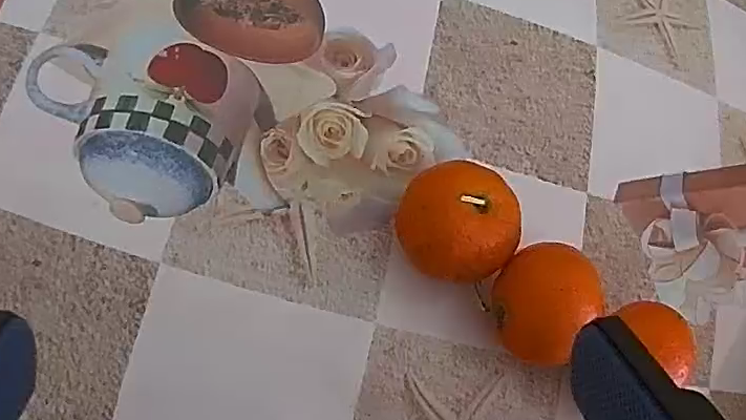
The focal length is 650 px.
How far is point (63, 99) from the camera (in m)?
0.200
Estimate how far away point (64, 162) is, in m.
0.192
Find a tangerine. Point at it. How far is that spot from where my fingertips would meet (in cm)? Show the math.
Where the fingertips would meet: at (296, 295), depth: about 13.1 cm
Tangerine: at (457, 214), depth: about 17.2 cm
Ahead = object depth - fingertip depth = 17.2 - 13.1 = 4.1 cm
Right of the fingertips: about 4.4 cm
Down from the fingertips: about -1.1 cm
Straight-line distance = sqrt(ahead^2 + right^2 + down^2) = sqrt(4.1^2 + 4.4^2 + (-1.1)^2) = 6.1 cm
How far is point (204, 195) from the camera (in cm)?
19.4
